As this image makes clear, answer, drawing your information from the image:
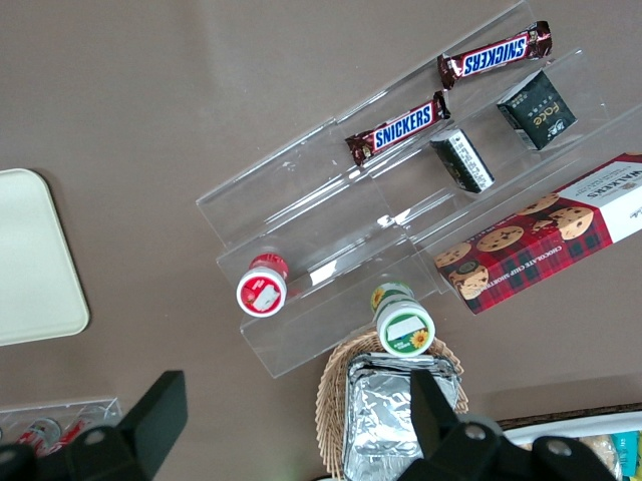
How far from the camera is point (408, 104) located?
0.545 meters

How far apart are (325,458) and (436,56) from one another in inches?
23.94

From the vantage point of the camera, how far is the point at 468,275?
404 millimetres

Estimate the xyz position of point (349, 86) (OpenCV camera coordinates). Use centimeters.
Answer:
(3.0, -20.6, 54.2)

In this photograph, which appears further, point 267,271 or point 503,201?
point 503,201

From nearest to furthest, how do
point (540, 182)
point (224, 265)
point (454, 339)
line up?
point (224, 265)
point (540, 182)
point (454, 339)

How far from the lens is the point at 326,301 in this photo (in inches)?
19.77

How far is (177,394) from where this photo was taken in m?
0.131

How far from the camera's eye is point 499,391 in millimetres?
655

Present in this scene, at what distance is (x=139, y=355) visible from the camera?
633mm

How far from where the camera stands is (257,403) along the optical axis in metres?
0.656

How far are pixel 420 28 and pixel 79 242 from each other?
56.4 centimetres

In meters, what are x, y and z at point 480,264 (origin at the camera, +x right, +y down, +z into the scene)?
(0.158, 0.027, 0.408)

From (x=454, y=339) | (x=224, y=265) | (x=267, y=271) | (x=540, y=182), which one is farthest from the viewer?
(x=454, y=339)

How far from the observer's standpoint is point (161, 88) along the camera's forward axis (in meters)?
0.539

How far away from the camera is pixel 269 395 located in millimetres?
652

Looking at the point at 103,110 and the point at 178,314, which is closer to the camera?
the point at 103,110

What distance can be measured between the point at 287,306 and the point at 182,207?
210mm

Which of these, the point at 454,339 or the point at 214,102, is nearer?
the point at 214,102

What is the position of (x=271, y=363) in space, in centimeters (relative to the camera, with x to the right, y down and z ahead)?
(-7.0, 15.8, 49.9)

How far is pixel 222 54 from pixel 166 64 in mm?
76

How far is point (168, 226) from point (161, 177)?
0.233 ft

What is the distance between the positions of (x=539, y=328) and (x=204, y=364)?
1.742ft
